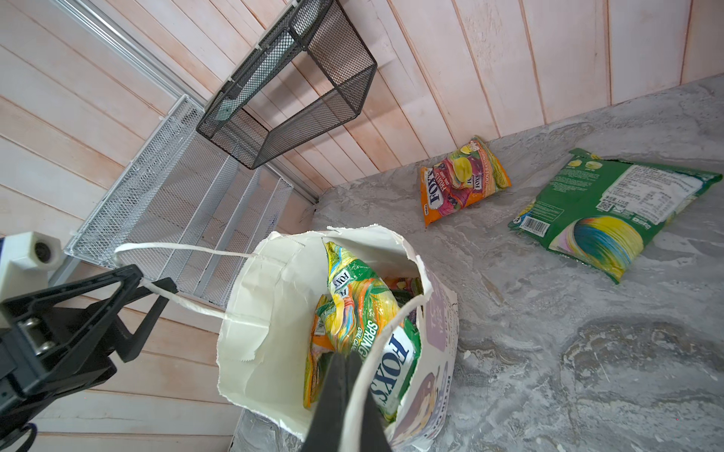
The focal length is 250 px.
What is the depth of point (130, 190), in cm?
49.4
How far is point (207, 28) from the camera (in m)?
0.484
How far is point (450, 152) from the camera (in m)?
0.550
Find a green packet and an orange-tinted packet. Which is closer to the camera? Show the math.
Green packet: at (607, 204), depth ~ 30.2 cm
Orange-tinted packet: at (468, 176), depth ~ 44.9 cm
Compare the depths: 30.2 < 44.9
Closer to the camera: green packet
